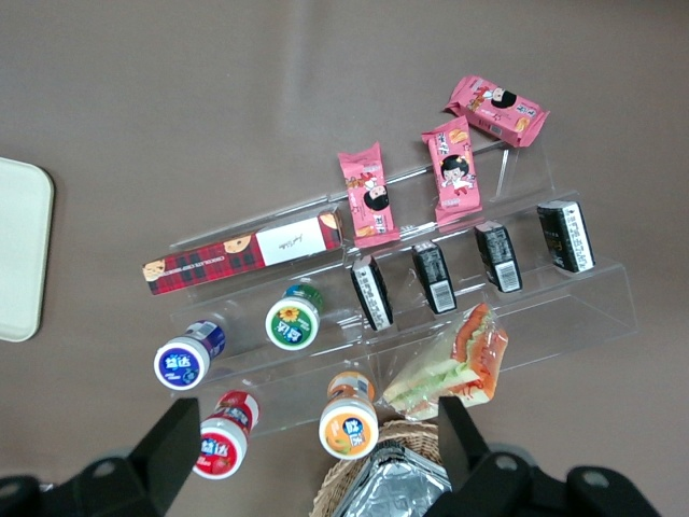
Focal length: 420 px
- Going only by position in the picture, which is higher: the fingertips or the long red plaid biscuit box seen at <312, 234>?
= the long red plaid biscuit box seen at <312, 234>
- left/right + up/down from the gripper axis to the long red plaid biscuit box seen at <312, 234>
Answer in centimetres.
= 3.4 to the left, 4.0 up
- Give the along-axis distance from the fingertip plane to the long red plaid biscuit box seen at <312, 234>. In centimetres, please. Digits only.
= 32.6
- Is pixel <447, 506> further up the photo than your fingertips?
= no
